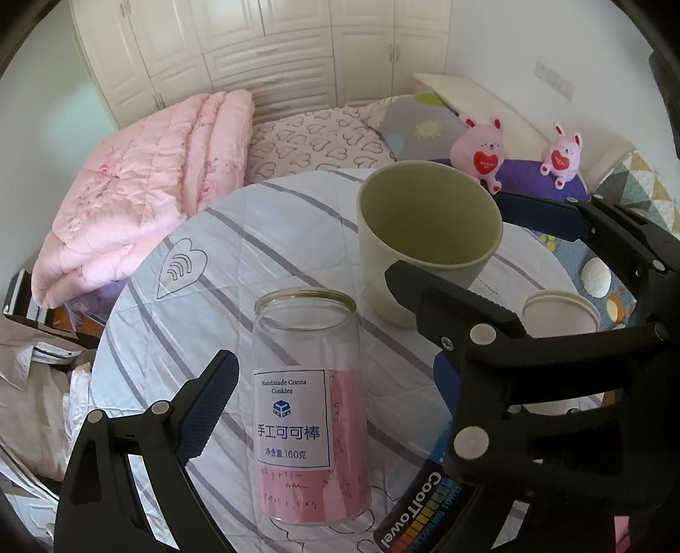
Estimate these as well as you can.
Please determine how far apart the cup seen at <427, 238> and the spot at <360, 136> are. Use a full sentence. Between the cup seen at <427, 238> and the spot at <360, 136>, the distance is 41.3 inches.
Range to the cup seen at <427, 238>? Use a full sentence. The cup seen at <427, 238> appears at a camera distance of 6.8 inches.
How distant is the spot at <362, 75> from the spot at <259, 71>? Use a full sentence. Taking depth into account, the spot at <259, 71> and the spot at <362, 75> are 26.5 inches apart.
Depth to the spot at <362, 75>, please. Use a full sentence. Measured from the camera, the spot at <362, 75> is 52.6 inches away.
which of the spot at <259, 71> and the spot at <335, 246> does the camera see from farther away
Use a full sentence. Looking at the spot at <259, 71> and the spot at <335, 246>, the one further back is the spot at <259, 71>.
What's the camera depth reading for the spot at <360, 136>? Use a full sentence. The range from the camera to the spot at <360, 136> is 40.5 inches.
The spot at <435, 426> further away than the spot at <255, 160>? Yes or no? no
